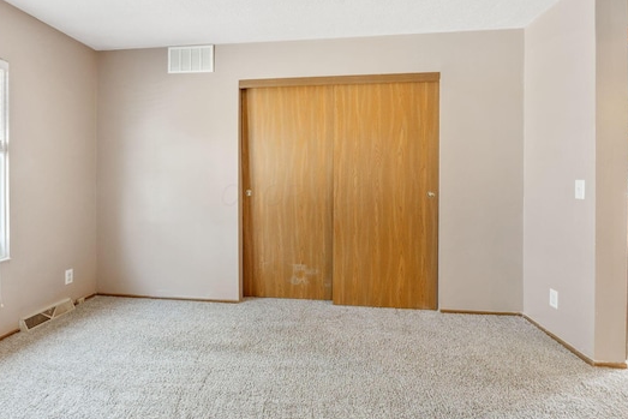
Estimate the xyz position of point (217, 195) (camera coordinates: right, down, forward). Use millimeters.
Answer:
(-914, -142, 3127)

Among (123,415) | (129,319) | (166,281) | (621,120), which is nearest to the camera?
(123,415)

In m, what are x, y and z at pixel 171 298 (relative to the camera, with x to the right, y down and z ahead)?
(-1.38, 0.85, 3.21)

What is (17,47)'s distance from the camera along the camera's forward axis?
2335 millimetres

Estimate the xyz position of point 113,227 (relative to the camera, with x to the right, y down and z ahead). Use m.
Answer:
(-1.99, 0.17, 3.23)

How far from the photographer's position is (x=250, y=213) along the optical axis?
10.7ft

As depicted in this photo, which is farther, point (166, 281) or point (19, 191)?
point (166, 281)

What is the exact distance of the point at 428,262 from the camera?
3.06 meters

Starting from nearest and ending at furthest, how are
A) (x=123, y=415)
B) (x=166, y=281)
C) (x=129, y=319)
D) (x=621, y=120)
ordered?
(x=123, y=415) → (x=621, y=120) → (x=129, y=319) → (x=166, y=281)

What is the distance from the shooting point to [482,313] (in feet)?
9.79

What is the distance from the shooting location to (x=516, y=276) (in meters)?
2.96

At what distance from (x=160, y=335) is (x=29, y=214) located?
1399 mm

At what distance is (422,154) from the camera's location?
299cm

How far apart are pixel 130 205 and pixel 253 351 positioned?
76.3 inches

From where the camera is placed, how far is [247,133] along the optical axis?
3.18 metres

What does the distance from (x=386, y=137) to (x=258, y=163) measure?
121 cm

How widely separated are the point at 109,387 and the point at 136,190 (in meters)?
1.88

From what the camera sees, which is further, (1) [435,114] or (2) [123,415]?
(1) [435,114]

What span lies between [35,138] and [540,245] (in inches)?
159

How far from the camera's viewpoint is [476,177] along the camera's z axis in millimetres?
2928

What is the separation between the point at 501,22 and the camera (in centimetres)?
271

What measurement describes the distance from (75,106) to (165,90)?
31.2 inches

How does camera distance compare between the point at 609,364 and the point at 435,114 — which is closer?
the point at 609,364
